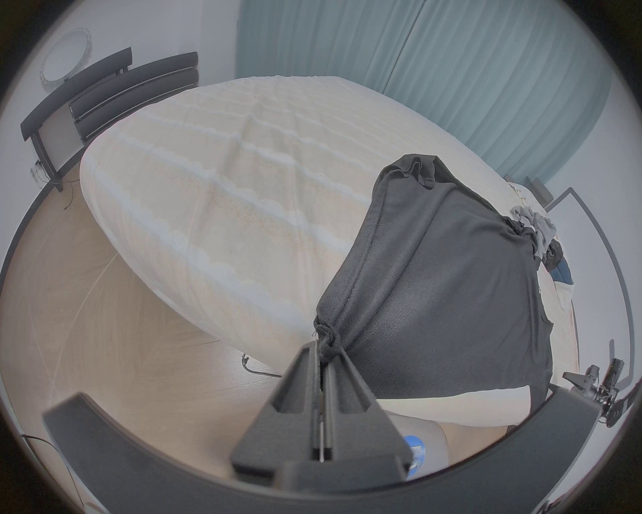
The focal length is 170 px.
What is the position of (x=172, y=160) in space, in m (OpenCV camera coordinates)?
(-0.180, -0.117, 0.153)

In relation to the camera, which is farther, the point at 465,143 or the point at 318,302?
the point at 465,143

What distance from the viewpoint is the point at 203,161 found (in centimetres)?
16.3

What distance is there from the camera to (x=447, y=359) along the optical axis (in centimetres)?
12.5

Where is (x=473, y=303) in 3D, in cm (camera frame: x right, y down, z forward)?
(17.9, 5.5, 15.8)

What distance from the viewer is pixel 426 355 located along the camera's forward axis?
12.3cm

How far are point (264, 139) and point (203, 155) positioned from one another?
3.37 inches

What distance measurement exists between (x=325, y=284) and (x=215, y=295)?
0.08m

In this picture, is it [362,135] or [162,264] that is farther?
[362,135]

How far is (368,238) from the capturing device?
16.0cm

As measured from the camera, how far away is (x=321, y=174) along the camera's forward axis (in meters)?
0.20

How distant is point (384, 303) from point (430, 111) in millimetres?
1654

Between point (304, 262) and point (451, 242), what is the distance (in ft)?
0.66

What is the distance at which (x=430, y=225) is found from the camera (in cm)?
19.9

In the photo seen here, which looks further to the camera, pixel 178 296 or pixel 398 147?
pixel 398 147

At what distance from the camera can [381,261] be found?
151 mm

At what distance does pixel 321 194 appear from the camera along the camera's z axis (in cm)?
17.9

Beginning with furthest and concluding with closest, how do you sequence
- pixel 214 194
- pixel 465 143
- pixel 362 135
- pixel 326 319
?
pixel 465 143, pixel 362 135, pixel 214 194, pixel 326 319

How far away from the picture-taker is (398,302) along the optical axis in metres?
0.14

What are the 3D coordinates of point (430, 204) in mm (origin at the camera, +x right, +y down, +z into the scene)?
(162, -77, 224)

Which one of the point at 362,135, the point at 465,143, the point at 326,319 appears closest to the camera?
the point at 326,319

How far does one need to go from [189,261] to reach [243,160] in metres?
0.13

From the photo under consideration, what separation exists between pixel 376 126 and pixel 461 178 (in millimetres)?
265
